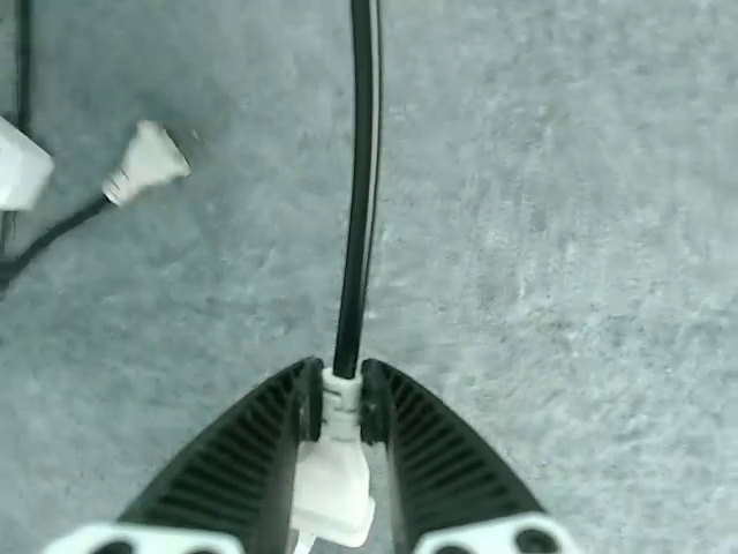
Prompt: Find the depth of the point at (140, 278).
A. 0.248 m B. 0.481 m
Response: A

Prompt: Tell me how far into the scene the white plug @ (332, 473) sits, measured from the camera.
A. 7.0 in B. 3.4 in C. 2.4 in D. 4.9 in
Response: D

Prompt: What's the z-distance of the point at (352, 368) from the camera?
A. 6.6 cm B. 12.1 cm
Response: B

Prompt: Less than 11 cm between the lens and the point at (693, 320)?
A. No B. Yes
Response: A

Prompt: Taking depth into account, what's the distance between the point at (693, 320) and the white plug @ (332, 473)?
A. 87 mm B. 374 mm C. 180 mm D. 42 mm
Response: C

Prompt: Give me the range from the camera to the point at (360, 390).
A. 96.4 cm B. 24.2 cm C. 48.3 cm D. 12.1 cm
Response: D

